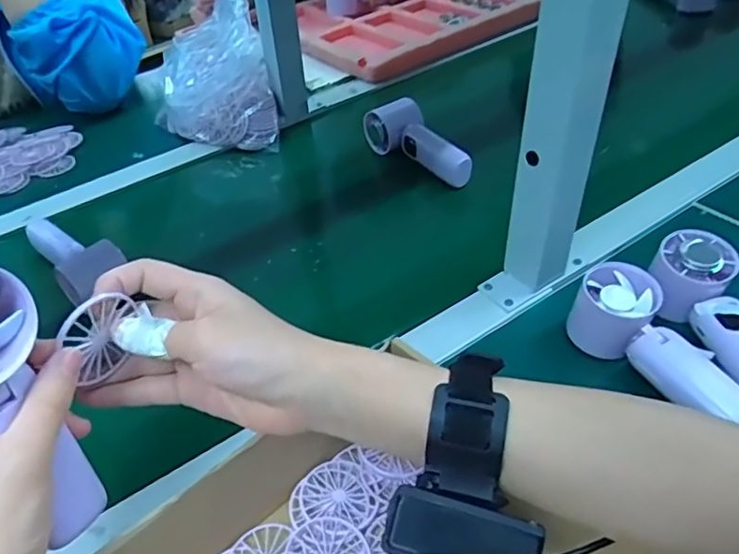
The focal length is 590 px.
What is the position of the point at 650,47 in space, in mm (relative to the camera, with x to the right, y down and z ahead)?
(495, -407, 1079)

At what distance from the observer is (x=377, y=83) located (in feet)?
2.75

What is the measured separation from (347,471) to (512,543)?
143mm

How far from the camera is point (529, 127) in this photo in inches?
17.27

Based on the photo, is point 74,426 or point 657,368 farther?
point 657,368

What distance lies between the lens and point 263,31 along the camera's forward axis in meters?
0.72

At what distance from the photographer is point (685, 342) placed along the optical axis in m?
0.44

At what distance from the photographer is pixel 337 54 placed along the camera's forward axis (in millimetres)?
881

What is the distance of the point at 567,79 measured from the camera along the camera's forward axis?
39.0cm

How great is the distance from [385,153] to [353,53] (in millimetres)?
246

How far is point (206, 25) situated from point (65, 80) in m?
0.21

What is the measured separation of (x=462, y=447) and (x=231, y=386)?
11.4 centimetres

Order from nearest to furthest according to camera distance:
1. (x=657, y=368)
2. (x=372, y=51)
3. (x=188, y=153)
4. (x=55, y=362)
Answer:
1. (x=55, y=362)
2. (x=657, y=368)
3. (x=188, y=153)
4. (x=372, y=51)

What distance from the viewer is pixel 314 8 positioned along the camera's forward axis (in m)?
1.01

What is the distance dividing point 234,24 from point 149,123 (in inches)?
8.08

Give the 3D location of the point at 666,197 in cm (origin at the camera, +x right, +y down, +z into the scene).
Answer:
(47.6, -12.8, 98.5)

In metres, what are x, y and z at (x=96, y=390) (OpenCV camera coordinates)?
(-0.148, 0.062, 0.306)

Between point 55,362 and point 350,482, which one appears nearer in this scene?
point 55,362

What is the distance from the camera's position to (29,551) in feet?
0.80

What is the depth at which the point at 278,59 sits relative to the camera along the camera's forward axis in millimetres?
739

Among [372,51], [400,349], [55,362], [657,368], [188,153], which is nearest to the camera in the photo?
[55,362]

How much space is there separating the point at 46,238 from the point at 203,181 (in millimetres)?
286

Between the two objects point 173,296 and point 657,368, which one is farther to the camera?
point 657,368
